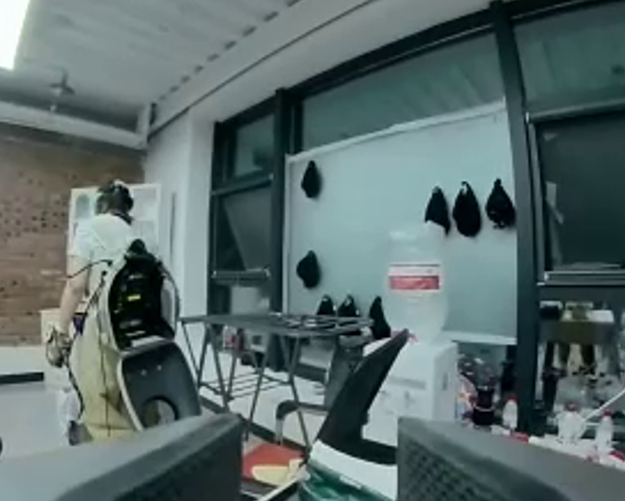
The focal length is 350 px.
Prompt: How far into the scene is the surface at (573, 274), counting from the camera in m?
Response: about 1.34 m

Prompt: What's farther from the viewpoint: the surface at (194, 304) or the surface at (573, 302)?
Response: the surface at (194, 304)

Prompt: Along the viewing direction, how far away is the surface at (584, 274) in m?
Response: about 1.30 m

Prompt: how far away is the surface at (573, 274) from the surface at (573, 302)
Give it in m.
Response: about 0.14 m

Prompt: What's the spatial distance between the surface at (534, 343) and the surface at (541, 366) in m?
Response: about 0.21 m

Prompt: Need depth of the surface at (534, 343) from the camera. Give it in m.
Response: about 1.40 m

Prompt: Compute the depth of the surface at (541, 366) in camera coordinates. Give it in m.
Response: about 1.49 m

